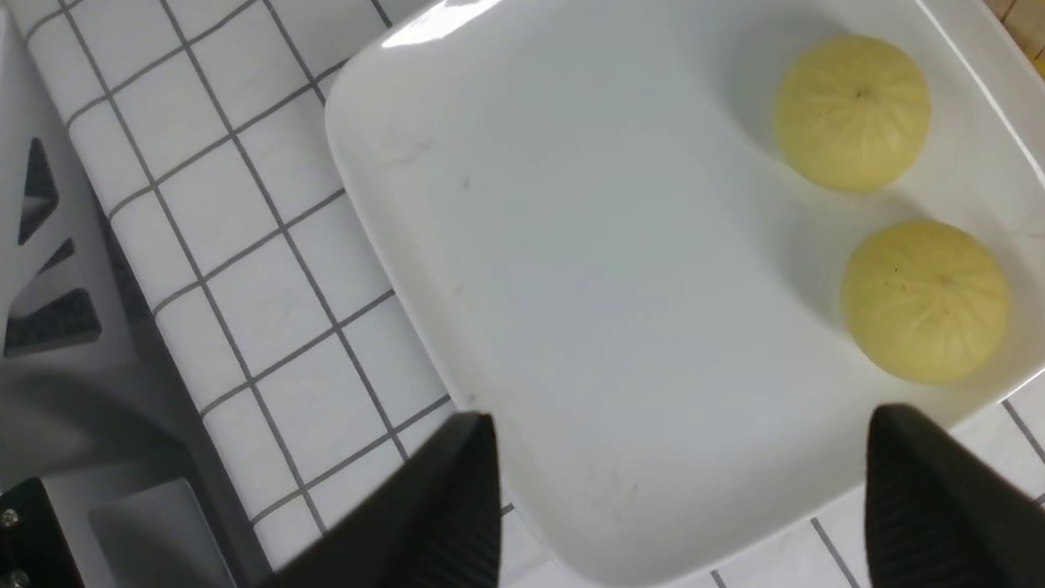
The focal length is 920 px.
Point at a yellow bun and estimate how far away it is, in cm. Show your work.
Location: (925, 287)
Opposite edges: (843, 281), (1006, 322)
Span in the image = sqrt((1006 - 843)**2 + (322 - 281)**2) = 168 px
Actual span ~ 5.4 cm
Depth = focal length * actual span / span in the image = 920 * 5.4 / 168 = 29.6 cm
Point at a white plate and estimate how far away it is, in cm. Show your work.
Location: (609, 244)
Opposite edges: (439, 369), (997, 25)
Span in the image = sqrt((997 - 439)**2 + (369 - 25)**2) = 656 px
Actual span ~ 24.4 cm
Depth = focal length * actual span / span in the image = 920 * 24.4 / 656 = 34.2 cm
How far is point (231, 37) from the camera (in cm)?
41.3
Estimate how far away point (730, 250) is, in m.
0.354
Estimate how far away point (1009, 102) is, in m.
0.338
